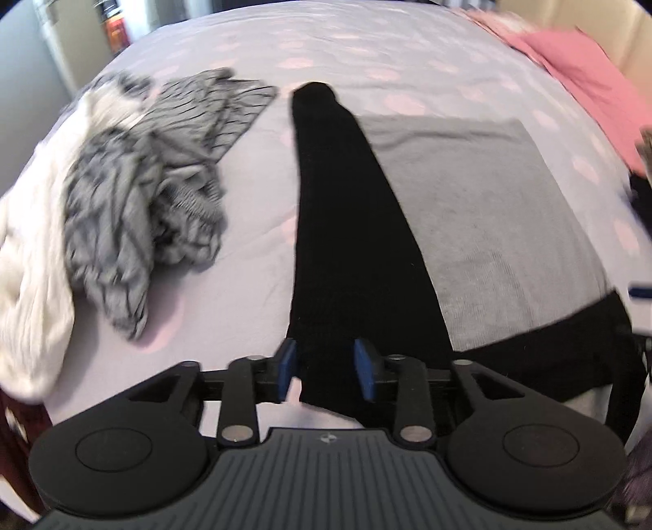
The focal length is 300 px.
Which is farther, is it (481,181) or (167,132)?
(481,181)

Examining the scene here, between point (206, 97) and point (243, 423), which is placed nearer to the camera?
point (243, 423)

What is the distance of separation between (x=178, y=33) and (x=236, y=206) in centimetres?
109.6

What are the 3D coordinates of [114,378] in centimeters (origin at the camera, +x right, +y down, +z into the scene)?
(-20.2, 10.1, 22.5)

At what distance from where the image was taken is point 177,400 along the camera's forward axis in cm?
7.1

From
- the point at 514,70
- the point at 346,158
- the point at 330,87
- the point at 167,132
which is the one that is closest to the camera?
the point at 167,132

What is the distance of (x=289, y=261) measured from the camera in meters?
0.284

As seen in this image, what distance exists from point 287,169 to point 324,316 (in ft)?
0.623

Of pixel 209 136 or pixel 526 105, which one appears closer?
pixel 209 136

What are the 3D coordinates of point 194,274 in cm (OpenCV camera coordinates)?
(-12.9, 0.2, 27.6)

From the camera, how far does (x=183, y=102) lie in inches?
14.54

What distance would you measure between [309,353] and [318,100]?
355mm

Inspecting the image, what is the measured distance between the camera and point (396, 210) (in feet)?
1.005

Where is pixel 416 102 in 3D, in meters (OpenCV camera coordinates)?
(0.150, -0.282, 0.436)

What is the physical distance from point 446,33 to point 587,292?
947 mm

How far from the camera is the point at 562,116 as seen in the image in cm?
47.8

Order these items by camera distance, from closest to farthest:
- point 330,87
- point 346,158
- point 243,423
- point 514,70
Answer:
point 243,423 < point 346,158 < point 330,87 < point 514,70

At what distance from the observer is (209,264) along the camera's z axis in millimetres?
281

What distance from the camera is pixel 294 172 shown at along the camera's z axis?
341 millimetres

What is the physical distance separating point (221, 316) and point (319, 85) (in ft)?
1.217

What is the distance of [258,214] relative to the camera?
310 mm

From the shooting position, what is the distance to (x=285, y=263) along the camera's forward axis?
28.2 cm

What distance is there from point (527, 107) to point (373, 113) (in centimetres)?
37.7
